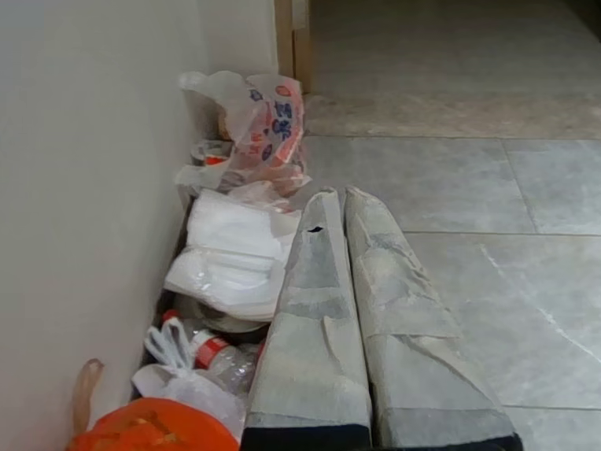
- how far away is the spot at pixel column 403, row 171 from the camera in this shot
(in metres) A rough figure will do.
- 1.30 m
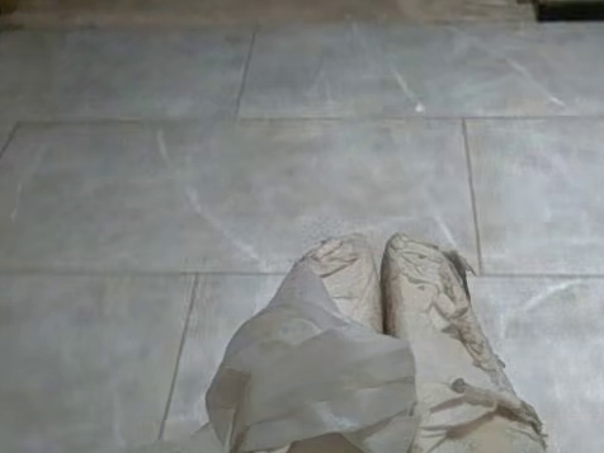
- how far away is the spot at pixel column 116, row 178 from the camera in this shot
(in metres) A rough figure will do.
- 1.40 m
